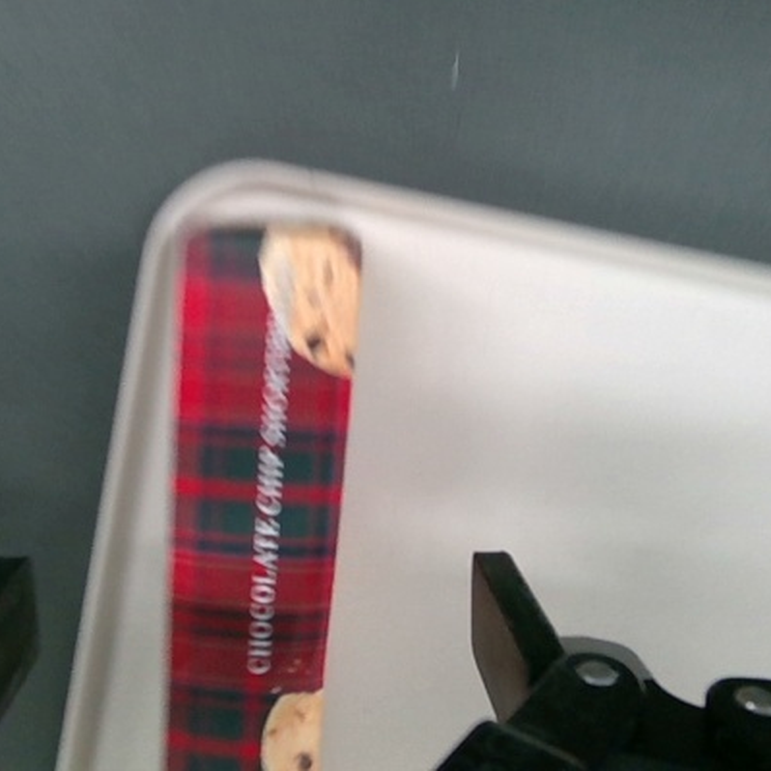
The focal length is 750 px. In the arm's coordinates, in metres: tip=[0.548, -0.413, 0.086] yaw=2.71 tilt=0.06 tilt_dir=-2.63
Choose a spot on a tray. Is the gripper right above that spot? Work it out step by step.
Tray: at (677, 428)
Spot straight below the gripper: (249, 531)
Error right in the image ≈ 0.139 m
Error up in the image ≈ 0.004 m
Image right, in the arm's axes = (cos(yaw), sin(yaw)) = (cos(2.71), sin(2.71)) = (-0.908, 0.418)
Image up, in the arm's axes = (-sin(yaw), cos(yaw)) = (-0.418, -0.908)
Move = error right · image right + error up · image up = 0.139 · (-0.908, 0.418) + 0.004 · (-0.418, -0.908) = (-0.128, 0.054) m
Goal = tip + move = (0.548, -0.413) + (-0.128, 0.054) = (0.420, -0.359) m
Distance to move = √((-0.128)² + 0.054²) = 0.139 m
Lined up (within 0.02 m)? 0.139 ≥ 0.02, so no
